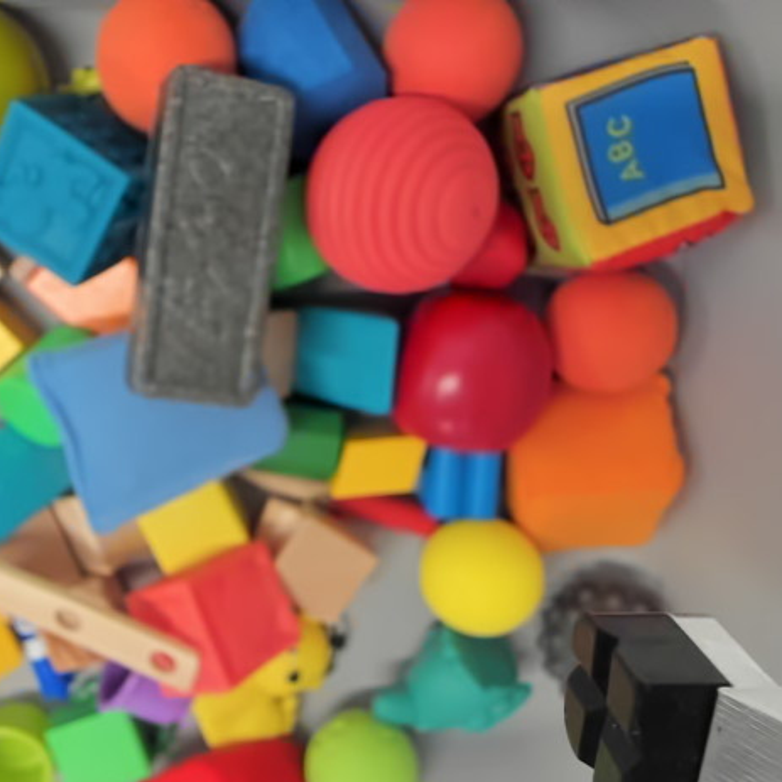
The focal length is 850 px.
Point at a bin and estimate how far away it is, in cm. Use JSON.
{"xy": [747, 363], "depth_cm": 41.9}
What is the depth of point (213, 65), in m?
0.354
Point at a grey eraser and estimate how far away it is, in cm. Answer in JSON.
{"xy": [210, 237], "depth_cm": 33.9}
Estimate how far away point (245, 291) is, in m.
0.345
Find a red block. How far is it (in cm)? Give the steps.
Location: (218, 613)
Opposite edges: (193, 568), (242, 679)
Span in pixels = sqrt((242 - 193)^2 + (679 - 568)^2) = 121 px
Physical span: about 5.7 cm
Depth = focal length * physical span / span in pixels = 850 * 5.7 / 121 = 40.0 cm
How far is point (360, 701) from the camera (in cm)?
49.7
